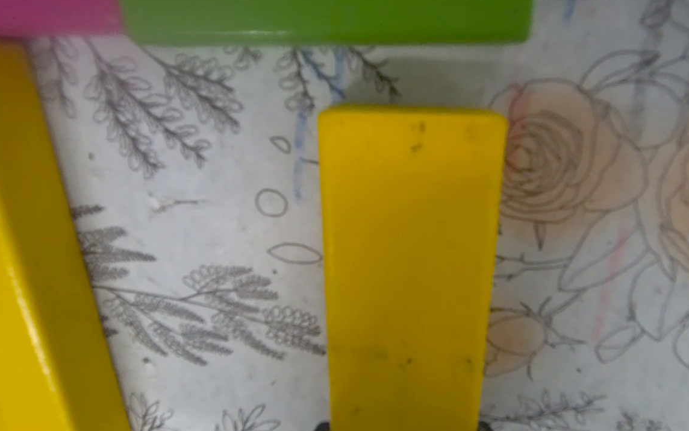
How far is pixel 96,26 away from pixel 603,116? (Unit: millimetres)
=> 86 millimetres
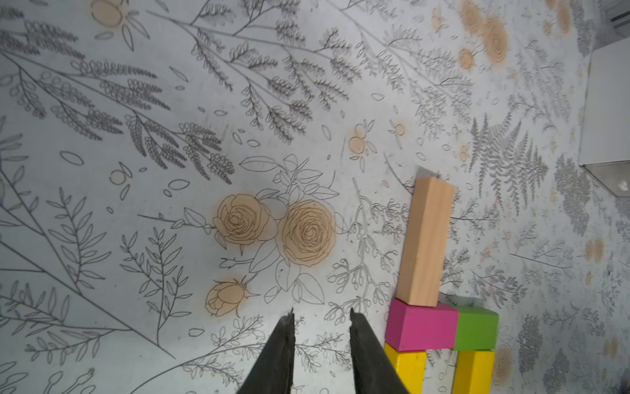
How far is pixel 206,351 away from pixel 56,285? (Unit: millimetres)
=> 68 millimetres
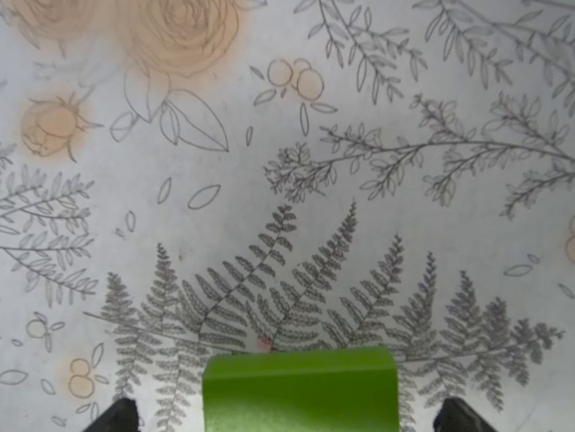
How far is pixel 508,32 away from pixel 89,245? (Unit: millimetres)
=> 159 millimetres
